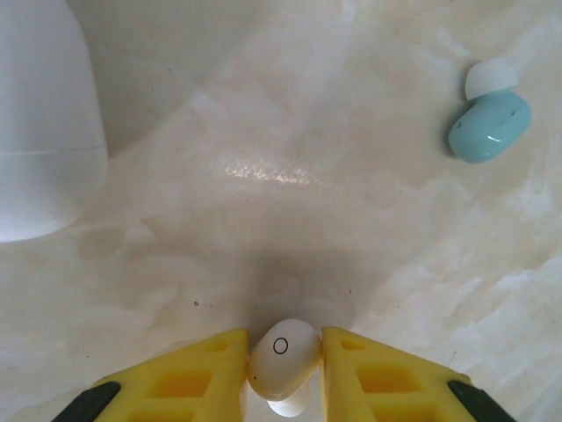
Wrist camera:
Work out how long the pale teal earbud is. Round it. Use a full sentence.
Along its longest axis, the pale teal earbud measures 0.03 m.

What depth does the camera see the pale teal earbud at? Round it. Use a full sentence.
From the look of it, the pale teal earbud is 0.09 m from the camera.

